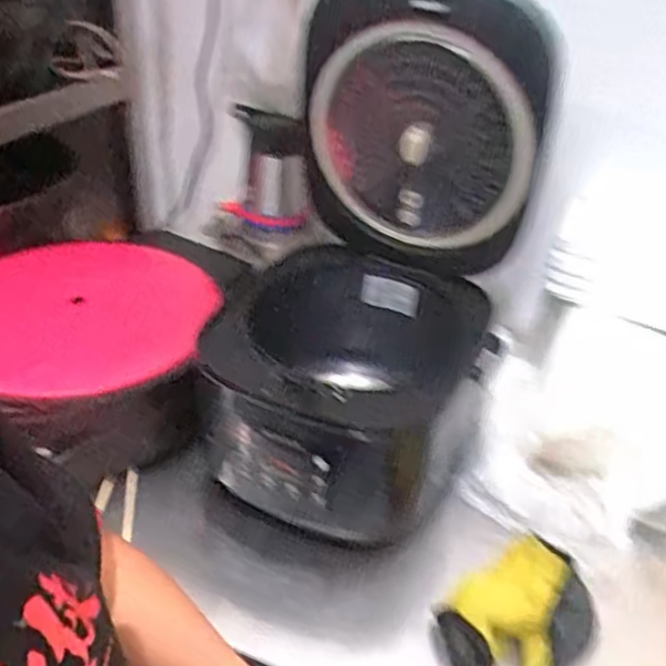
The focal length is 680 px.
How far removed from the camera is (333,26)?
662 mm

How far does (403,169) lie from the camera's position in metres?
0.689

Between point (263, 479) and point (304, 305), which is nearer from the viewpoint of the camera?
point (263, 479)

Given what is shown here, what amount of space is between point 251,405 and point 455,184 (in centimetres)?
30.8

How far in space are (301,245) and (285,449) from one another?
32.8cm

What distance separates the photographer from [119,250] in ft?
2.834

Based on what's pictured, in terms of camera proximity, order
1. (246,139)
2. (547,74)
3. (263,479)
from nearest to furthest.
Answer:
(547,74), (263,479), (246,139)

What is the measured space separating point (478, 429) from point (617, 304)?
23.6 cm

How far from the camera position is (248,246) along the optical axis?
2.887ft

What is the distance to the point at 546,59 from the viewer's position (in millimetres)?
520

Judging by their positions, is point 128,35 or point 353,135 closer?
point 353,135

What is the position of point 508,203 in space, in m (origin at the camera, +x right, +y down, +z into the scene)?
(0.184, -0.135, 0.704)

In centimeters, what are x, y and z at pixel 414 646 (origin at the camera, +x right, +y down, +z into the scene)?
(7.4, 28.4, 59.8)

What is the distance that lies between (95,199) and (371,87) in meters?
0.577

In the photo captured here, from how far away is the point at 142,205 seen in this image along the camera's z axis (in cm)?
107.8

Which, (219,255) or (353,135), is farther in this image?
(219,255)

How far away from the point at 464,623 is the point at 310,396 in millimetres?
240

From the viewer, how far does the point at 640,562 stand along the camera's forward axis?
2.121ft

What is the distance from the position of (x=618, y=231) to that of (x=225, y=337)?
0.662m

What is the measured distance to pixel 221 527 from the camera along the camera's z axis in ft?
2.238

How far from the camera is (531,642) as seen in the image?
56.4 cm

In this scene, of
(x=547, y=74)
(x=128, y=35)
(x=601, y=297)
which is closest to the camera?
(x=547, y=74)

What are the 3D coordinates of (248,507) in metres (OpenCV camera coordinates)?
(-0.085, 0.175, 0.674)
